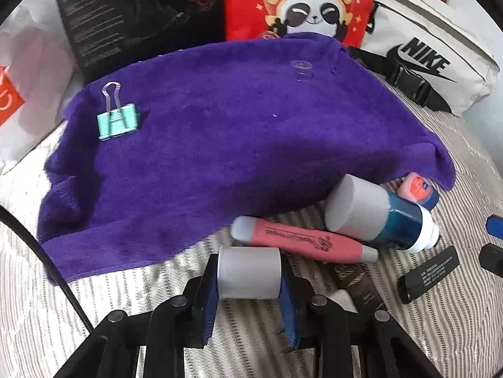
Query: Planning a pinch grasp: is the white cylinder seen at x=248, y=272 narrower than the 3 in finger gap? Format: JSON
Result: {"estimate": true}
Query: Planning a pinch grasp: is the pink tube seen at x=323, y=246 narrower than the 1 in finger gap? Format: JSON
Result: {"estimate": true}
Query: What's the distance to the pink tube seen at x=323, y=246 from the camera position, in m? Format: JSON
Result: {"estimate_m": 0.112}
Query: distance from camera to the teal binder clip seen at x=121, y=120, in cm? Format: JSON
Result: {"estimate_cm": 16.5}
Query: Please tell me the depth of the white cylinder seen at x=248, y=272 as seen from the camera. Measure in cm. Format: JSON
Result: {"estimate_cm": 9.9}
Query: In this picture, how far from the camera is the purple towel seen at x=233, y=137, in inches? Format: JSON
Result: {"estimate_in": 6.6}
